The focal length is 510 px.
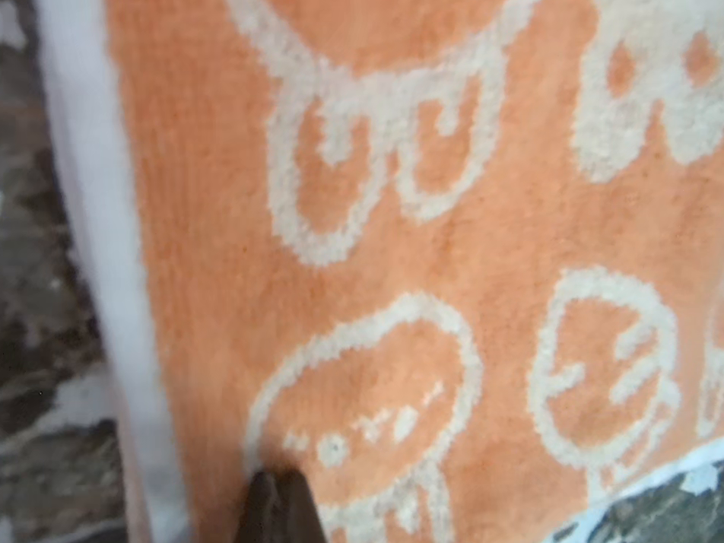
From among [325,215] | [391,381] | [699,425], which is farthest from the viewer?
[699,425]

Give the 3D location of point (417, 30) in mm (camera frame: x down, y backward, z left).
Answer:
(-31, -69, -7)

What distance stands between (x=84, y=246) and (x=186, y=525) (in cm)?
4.9

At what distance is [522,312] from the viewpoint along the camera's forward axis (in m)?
0.10

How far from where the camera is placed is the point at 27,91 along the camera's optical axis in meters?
0.05

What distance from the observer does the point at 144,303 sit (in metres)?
0.07

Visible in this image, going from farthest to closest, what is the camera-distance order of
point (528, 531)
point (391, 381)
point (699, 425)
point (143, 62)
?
point (699, 425) → point (528, 531) → point (391, 381) → point (143, 62)

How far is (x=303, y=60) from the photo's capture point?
0.210 feet

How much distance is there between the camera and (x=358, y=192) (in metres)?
0.08

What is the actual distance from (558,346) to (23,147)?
0.332 feet

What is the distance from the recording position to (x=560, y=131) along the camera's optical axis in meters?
0.09

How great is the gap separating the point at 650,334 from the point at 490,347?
0.04m

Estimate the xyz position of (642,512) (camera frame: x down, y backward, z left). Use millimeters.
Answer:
(73, -197, -90)

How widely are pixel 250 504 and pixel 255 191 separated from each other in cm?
5.0

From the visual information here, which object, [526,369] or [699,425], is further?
[699,425]

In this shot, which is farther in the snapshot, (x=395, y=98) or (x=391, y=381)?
(x=391, y=381)

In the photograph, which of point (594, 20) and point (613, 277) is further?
point (613, 277)

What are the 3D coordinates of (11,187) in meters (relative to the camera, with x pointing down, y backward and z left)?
(-0.010, -0.056, 0.043)

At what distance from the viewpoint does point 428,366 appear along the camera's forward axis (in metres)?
0.10

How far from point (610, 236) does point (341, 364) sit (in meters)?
0.06

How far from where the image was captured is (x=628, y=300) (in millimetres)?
116

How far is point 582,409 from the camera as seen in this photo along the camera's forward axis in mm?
126

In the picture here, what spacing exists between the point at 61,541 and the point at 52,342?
3.6cm
